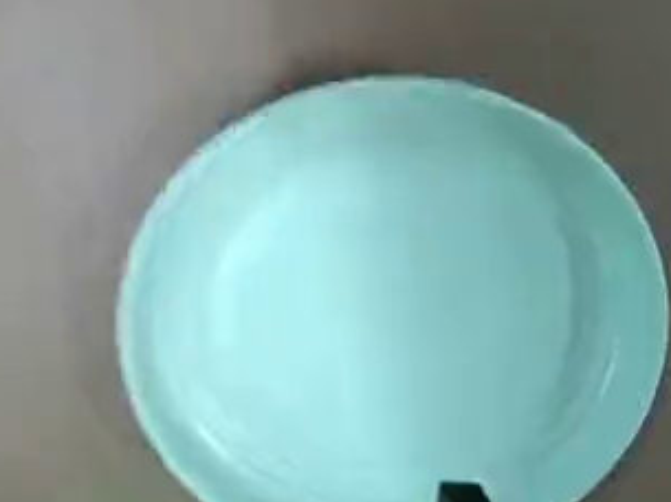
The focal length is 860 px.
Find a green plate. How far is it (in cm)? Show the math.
Pixel: (394, 315)
Endpoints: (115, 321), (667, 321)
Size in pixels = 667 - 115 = 552 px
Physical size: about 19.4 cm
Distance from the camera = focal length * physical size / size in pixels = 860 * 19.4 / 552 = 30.2 cm
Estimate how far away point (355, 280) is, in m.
0.318
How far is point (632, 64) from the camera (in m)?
0.291
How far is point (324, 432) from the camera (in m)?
0.339
